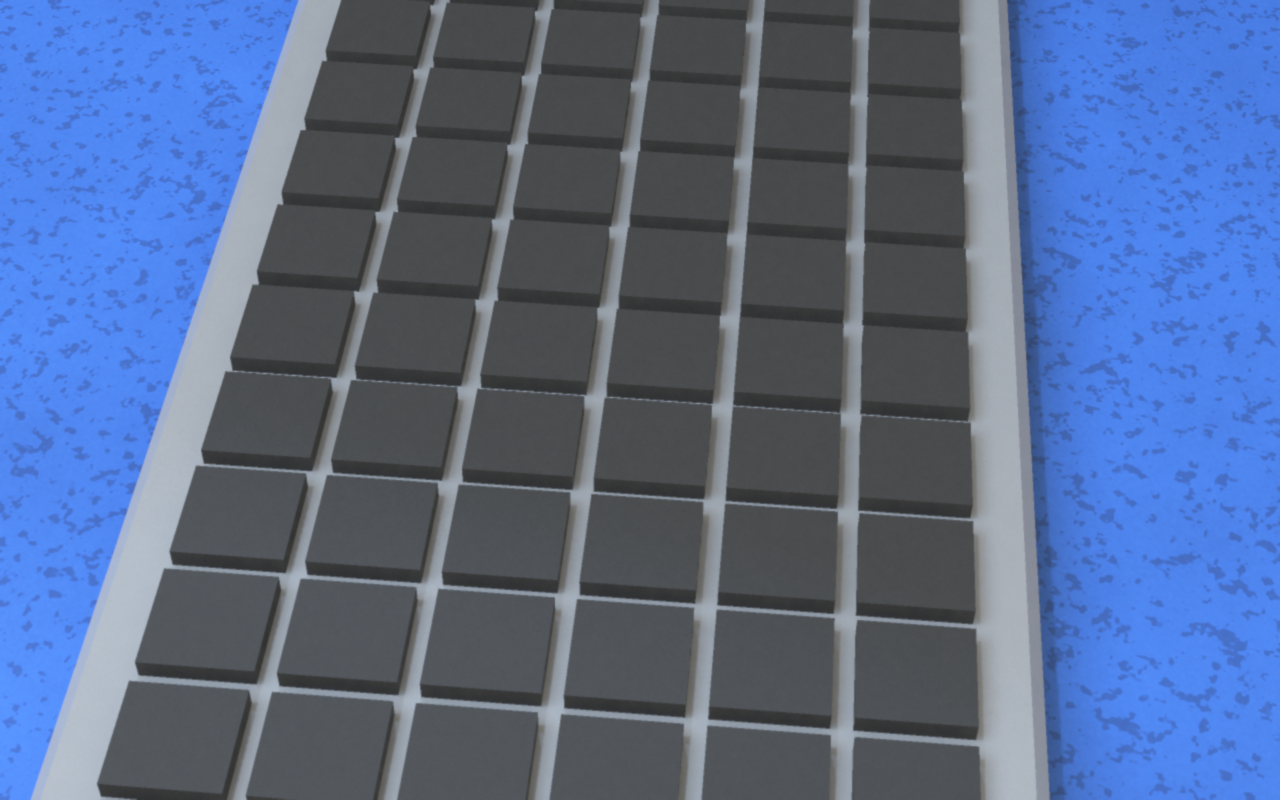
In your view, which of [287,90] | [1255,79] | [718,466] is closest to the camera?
[718,466]

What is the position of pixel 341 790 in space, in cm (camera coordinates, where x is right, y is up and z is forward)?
(-3.8, -4.9, 26.7)

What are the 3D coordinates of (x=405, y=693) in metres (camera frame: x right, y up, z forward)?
(-0.031, -0.039, 0.281)

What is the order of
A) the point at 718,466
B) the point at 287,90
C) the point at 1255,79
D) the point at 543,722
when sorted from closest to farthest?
1. the point at 543,722
2. the point at 718,466
3. the point at 287,90
4. the point at 1255,79

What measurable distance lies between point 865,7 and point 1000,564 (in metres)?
0.13

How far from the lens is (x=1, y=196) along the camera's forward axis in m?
0.37

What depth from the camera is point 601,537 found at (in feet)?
0.97

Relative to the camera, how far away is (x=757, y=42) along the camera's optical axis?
37.9 cm

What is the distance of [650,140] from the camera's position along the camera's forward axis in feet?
1.17

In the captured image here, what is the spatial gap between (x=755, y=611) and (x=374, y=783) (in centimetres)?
5.8

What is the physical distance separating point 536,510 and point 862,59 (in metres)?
0.12

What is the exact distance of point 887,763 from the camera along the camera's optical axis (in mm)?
270

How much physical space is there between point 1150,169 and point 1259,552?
88 mm

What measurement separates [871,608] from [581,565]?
4.0 cm

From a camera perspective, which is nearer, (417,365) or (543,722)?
(543,722)

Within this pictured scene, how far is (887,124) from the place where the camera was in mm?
359

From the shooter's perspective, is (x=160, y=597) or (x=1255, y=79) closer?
(x=160, y=597)

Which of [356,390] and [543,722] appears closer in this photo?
[543,722]

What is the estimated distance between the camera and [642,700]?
0.28 meters

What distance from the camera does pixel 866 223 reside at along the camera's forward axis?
0.34m

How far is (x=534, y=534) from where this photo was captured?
0.970ft

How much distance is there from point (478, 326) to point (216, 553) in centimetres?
5.9

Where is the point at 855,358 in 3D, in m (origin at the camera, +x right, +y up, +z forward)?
(0.033, 0.006, 0.324)
